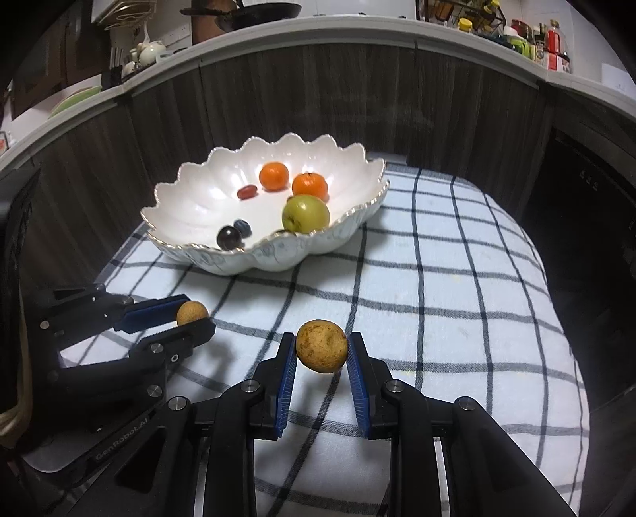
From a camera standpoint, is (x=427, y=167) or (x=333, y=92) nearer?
(x=333, y=92)

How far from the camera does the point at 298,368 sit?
169mm

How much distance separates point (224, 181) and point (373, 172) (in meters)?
0.22

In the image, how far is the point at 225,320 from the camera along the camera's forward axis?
0.20 metres

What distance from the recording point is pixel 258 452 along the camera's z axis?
12.4 cm

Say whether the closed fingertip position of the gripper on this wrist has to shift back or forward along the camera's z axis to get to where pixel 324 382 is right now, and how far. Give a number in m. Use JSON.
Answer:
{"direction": "forward", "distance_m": 0.031}

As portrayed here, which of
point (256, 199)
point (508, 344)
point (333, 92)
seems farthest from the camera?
point (333, 92)

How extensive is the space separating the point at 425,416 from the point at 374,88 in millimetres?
651

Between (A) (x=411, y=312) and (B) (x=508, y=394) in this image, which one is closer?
(B) (x=508, y=394)

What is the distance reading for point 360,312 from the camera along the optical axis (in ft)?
0.66

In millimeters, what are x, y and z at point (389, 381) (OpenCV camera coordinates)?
(25, 38, 80)

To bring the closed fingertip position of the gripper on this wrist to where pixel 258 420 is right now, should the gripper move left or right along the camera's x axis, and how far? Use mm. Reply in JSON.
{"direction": "left", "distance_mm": 21}

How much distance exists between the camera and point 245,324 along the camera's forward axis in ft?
0.65

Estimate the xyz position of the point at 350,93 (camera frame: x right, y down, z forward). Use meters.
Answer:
(0.074, -0.452, 0.490)

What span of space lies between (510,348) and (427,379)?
8.4cm

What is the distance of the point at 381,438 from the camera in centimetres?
6.5

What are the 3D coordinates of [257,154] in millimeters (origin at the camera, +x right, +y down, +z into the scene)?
(-102, -192, 353)

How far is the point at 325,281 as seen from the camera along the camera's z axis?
0.748 ft

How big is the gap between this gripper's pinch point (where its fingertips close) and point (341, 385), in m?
0.05

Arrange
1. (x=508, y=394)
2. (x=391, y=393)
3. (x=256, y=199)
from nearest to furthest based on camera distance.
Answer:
(x=391, y=393) → (x=508, y=394) → (x=256, y=199)

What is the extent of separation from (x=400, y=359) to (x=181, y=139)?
2.921 feet

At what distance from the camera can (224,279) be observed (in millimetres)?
233

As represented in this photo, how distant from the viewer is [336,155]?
0.32 metres

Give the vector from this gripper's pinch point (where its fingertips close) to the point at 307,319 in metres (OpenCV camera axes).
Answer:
(-0.012, 0.001, 0.071)

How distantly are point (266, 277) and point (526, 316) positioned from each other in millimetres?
260

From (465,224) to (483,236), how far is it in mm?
30

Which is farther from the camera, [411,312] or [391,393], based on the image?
[411,312]
